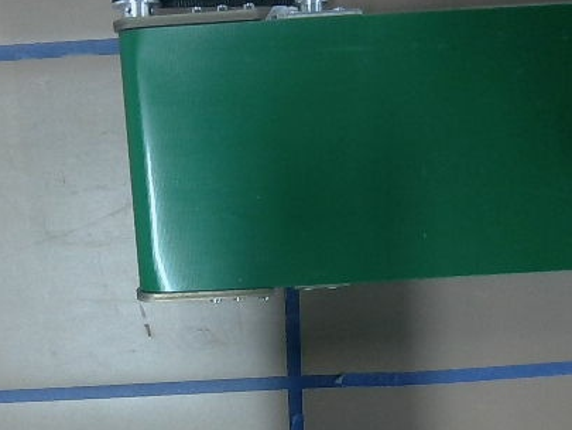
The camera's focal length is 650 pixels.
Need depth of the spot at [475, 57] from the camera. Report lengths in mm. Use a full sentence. The camera sees the spot at [475, 57] at a depth of 376 mm.
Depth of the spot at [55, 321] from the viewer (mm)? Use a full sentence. The camera is separated from the spot at [55, 321] by 447 mm.
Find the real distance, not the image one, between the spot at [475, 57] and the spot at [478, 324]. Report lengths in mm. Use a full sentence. The vector from the spot at [475, 57] to the spot at [478, 324] has a length of 190 mm.
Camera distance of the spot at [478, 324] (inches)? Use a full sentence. The estimated depth of the spot at [478, 324] from the camera is 18.5 in.
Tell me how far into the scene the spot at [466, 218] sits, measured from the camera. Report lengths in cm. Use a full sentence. Along the camera's viewing axis, the spot at [466, 218] is 38.5 cm out.
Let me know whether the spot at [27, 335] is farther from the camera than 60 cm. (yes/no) No
